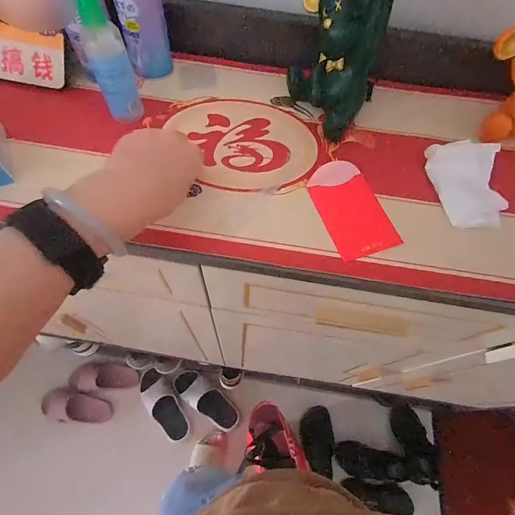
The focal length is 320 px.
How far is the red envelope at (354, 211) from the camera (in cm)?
34.2
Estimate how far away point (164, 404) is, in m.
1.124
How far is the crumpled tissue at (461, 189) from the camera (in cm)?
34.4
